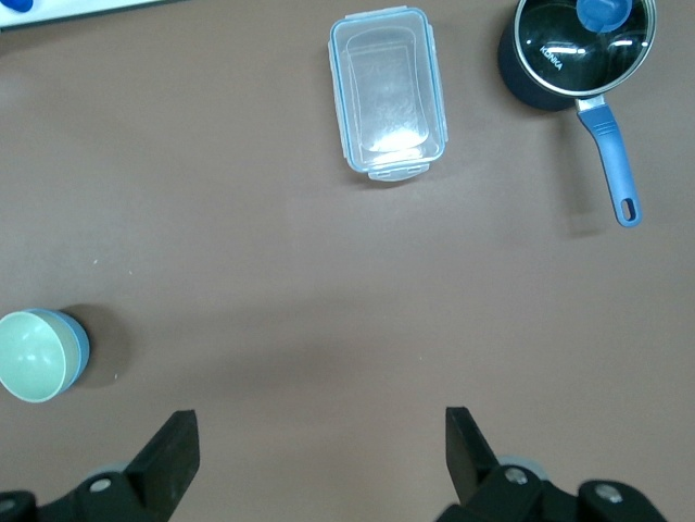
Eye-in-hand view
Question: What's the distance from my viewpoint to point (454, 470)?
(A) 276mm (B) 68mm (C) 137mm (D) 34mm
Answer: C

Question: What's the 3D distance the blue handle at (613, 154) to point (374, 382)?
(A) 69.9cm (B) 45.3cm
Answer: B

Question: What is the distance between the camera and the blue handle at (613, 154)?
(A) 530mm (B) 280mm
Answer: A

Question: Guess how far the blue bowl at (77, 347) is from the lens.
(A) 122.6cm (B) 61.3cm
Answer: B

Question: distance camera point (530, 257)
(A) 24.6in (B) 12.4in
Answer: A

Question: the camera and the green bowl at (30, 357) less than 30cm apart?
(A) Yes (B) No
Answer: B

